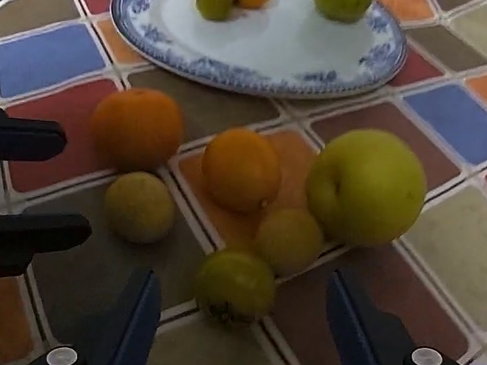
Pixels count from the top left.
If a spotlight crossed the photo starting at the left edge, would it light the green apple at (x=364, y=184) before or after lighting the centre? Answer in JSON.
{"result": "after"}
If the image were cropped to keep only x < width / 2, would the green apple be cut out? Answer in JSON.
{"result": "yes"}
